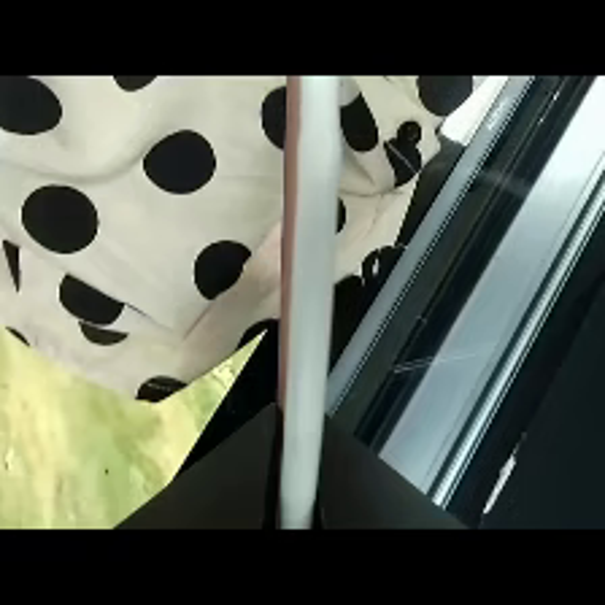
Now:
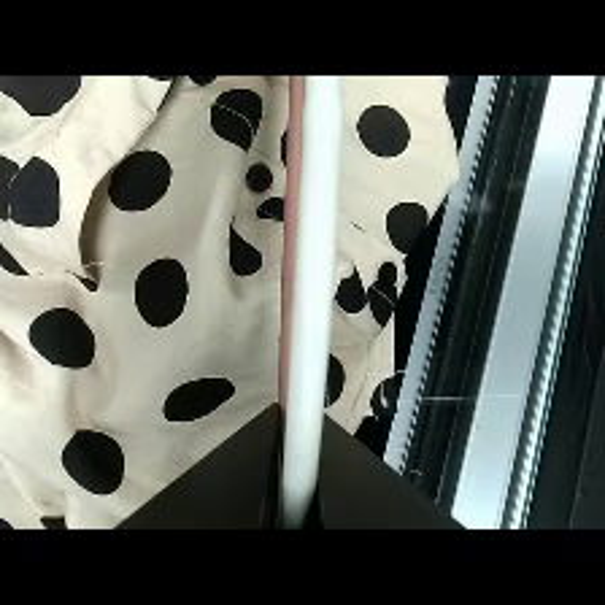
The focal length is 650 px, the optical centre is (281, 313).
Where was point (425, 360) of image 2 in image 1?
[453, 195]
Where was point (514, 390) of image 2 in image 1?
[535, 249]
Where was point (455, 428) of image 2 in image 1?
[466, 266]
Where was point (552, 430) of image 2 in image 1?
[564, 296]
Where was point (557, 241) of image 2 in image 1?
out of view
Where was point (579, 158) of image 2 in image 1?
out of view
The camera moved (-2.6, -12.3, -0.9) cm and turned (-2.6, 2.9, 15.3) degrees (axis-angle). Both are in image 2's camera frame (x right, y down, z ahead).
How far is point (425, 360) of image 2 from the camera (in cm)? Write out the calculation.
In image 1: (453, 195)
Lens distortion: small
Without the rotation = (453, 195) rotated by (2.6, -2.9, -15.3) degrees = (379, 129)
Disparity in y = 129 - 360 = -231 px
Pixels from centre = 129 - 313 = -184 px
Depth = (focal length * move down - pixels from centre * move ahead) / disparity = (650 * (-12.3) - (-184) * (-0.9)) / (-231) = (-7995 - 165.6) / (-231) = -8160.6 / (-231) = 35.3 cm
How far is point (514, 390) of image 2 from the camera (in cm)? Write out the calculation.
In image 1: (535, 249)
Lens distortion: small
Without the rotation = (535, 249) rotated by (2.6, -2.9, -15.3) degrees = (471, 161)
Disparity in y = 161 - 390 = -229 px
Pixels from centre = 161 - 313 = -152 px
Depth = (focal length * move down - pixels from centre * move ahead) / disparity = (650 * (-12.3) - (-152) * (-0.9)) / (-229) = (-7995 - 136.8) / (-229) = -8131.8 / (-229) = 35.5 cm
